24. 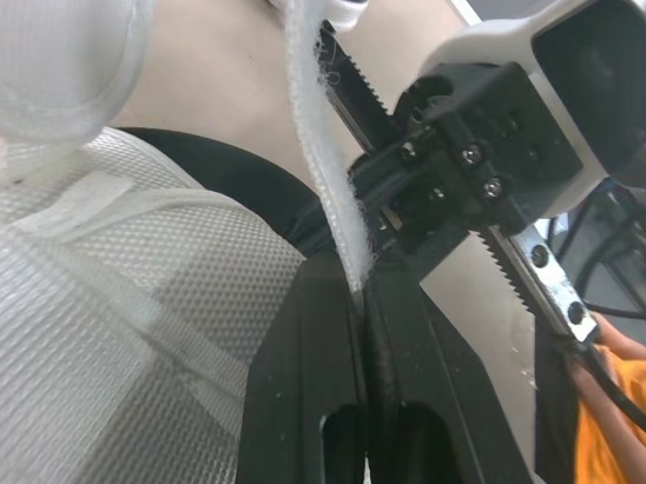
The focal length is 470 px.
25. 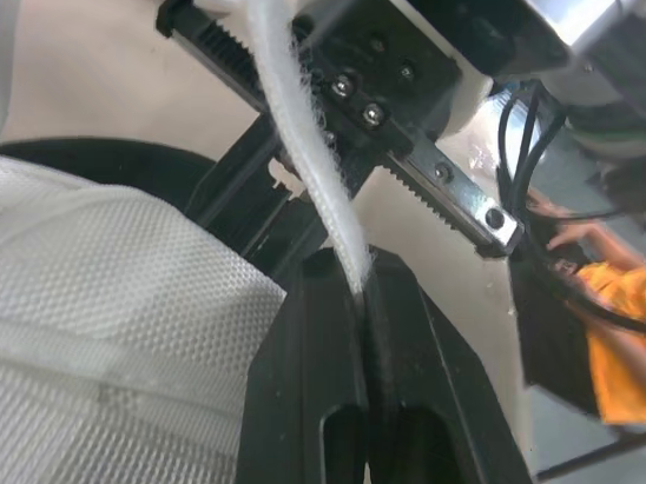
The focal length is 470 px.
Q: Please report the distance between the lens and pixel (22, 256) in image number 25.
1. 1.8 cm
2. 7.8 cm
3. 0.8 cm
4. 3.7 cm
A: 2
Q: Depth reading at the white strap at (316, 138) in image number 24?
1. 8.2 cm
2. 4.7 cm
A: 1
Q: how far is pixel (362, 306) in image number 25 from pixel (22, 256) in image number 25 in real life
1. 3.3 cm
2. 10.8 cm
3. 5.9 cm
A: 3
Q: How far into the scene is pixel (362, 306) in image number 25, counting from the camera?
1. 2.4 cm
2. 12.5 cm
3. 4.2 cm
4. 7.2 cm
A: 4
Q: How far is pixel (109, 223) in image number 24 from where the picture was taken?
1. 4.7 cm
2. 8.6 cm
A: 2
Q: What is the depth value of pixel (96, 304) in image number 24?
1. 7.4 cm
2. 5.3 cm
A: 1
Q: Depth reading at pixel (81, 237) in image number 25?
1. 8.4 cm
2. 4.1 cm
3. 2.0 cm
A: 1
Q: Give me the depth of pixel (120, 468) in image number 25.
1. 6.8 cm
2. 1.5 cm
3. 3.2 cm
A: 1
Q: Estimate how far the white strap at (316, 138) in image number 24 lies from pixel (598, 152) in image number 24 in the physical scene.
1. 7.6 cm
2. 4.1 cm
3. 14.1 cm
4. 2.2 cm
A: 1
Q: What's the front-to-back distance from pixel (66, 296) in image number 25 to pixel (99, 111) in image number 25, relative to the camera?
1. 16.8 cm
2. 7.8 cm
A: 2
